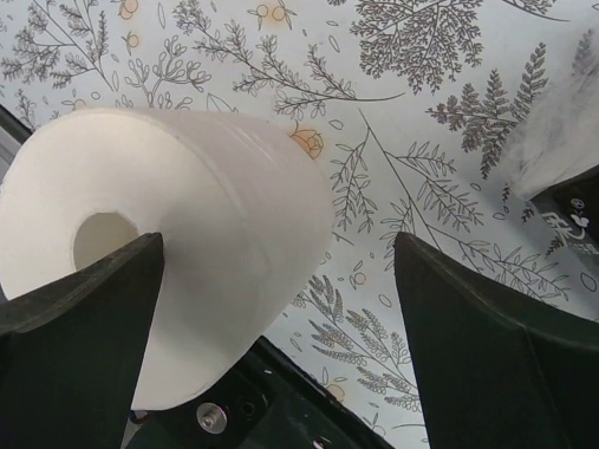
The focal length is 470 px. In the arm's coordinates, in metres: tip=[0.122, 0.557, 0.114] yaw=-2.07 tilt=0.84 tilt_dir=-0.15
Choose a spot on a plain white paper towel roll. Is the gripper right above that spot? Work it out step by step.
Plain white paper towel roll: pixel (238, 201)
Where the gripper would land: (277, 245)
Gap right in the picture: about -0.009 m
Gap up in the picture: about 0.015 m
Picture right, in the arm's axes = (cos(yaw), sin(yaw)) = (cos(-2.07), sin(-2.07)) = (-0.479, -0.878)
Picture up, in the arm's axes = (-sin(yaw), cos(yaw)) = (0.878, -0.479)
Move = gap right * picture right + gap up * picture up = -0.009 * (-0.479, -0.878) + 0.015 * (0.878, -0.479) = (0.017, 0.001) m
New position = tip + move = (0.122, 0.557) + (0.017, 0.001) = (0.139, 0.558) m
Distance to move = sqrt(0.017^2 + 0.001^2) = 0.017 m
Lined up (within 0.02 m)? 0.017 < 0.02, so yes
